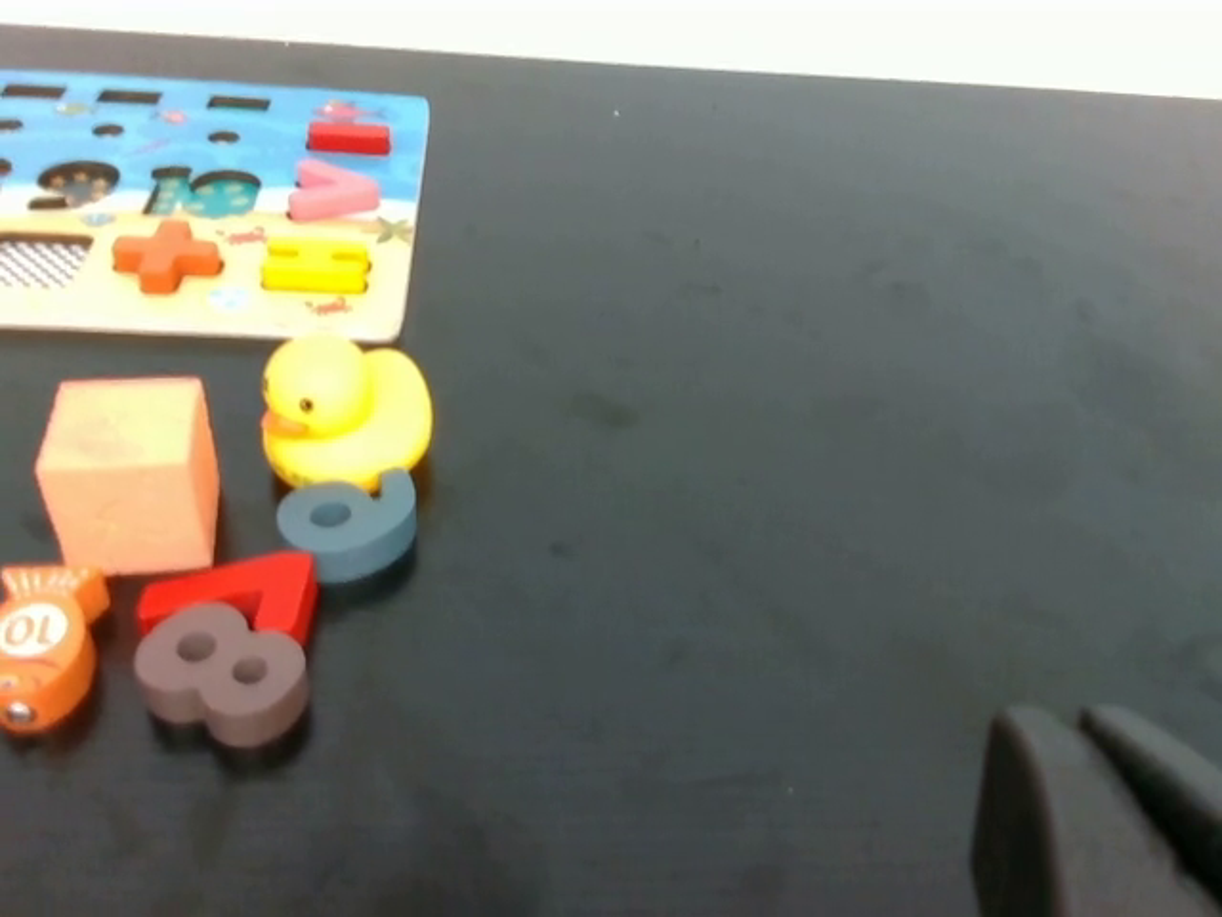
| width (the yellow duck) | 44 mm |
| range the orange fish located at (48, 658) to the yellow duck located at (350, 411) | 89 mm |
